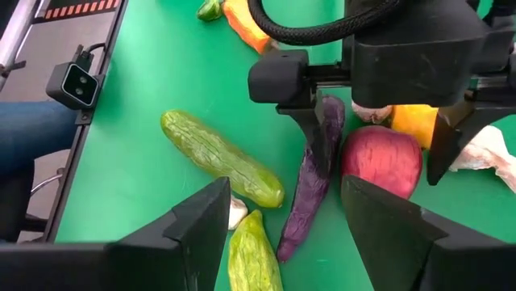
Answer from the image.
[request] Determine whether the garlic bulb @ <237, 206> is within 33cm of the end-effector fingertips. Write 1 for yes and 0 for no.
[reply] 1
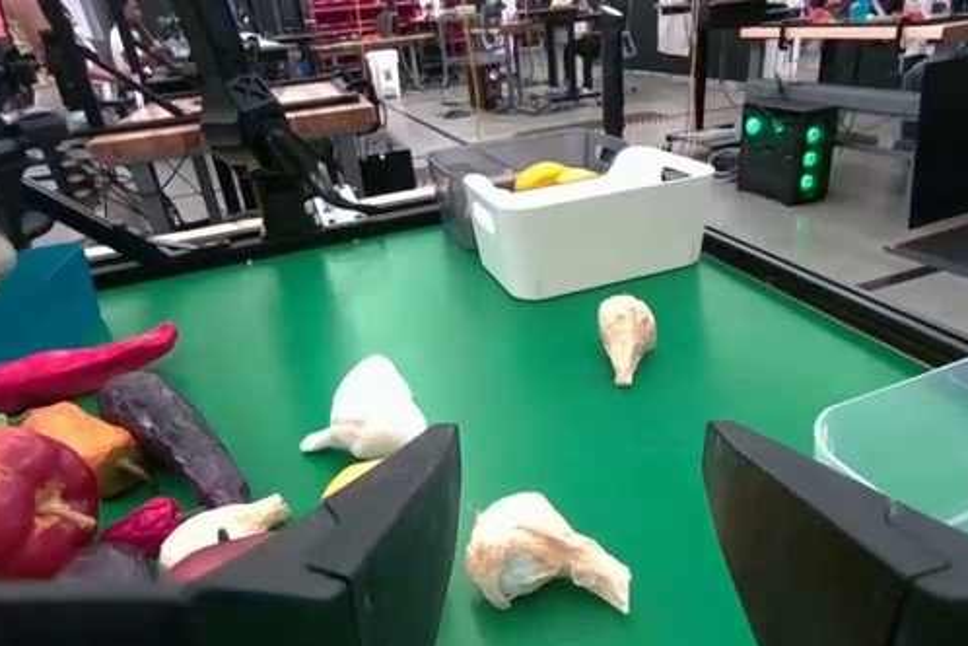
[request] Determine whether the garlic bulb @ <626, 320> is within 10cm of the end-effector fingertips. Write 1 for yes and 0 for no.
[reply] 0
